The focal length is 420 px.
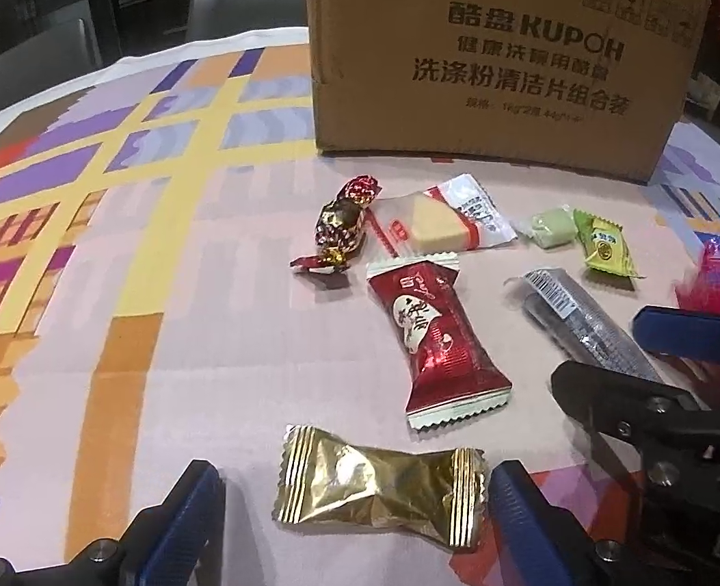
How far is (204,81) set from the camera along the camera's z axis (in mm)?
374

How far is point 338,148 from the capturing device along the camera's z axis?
234 mm

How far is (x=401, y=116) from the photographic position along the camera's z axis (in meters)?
0.219

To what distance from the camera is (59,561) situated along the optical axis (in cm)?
8.7

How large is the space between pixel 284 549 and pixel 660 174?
0.353 meters

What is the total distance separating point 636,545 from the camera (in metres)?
0.094

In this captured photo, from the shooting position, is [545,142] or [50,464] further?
[545,142]

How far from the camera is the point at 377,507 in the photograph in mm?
101

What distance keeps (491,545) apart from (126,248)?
0.657 feet

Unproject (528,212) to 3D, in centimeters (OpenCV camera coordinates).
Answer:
(8.8, -4.4, 20.6)

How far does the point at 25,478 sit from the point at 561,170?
1.044 ft

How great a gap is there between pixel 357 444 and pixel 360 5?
19.2 centimetres

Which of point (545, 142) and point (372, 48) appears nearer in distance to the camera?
point (372, 48)

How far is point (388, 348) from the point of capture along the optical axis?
146mm

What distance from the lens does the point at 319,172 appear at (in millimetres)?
227

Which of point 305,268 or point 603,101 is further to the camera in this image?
point 603,101

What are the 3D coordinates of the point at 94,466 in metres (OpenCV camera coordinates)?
(-0.090, 0.055, 0.111)

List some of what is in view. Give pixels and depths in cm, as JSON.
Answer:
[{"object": "gold candy", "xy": [377, 496], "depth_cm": 10.2}, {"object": "worktop", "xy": [38, 383], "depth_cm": 13.3}]
